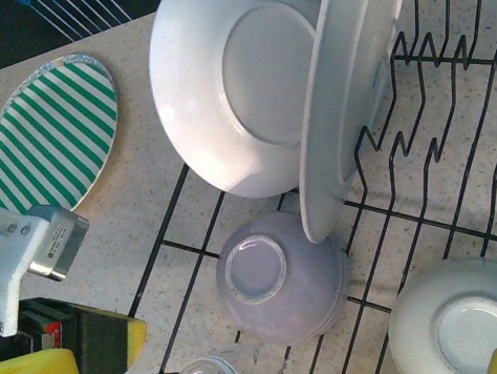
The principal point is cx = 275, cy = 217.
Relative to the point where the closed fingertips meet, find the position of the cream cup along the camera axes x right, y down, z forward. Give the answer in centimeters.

[11.6, 3.5, 14.9]

